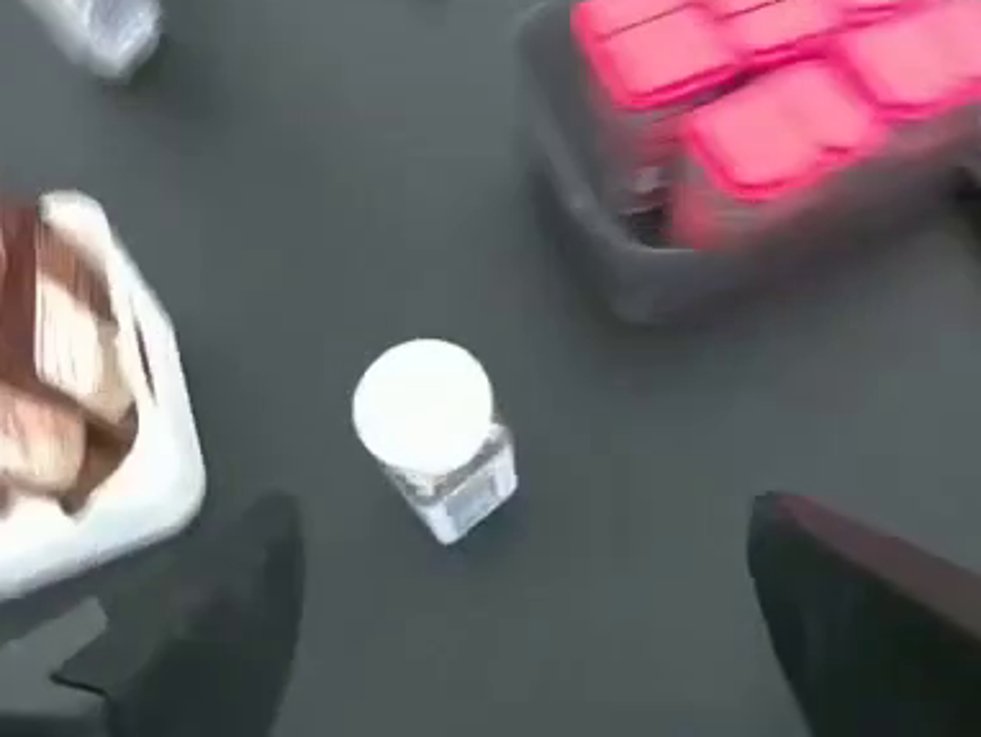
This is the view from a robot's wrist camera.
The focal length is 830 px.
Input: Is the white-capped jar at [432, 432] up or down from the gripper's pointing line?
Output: For pointing at the white-capped jar at [432, 432], the required vertical shift in the end effector's frame is down.
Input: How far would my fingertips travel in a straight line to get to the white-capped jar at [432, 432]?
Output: The gap from the gripper tips to the white-capped jar at [432, 432] is around 161 mm.
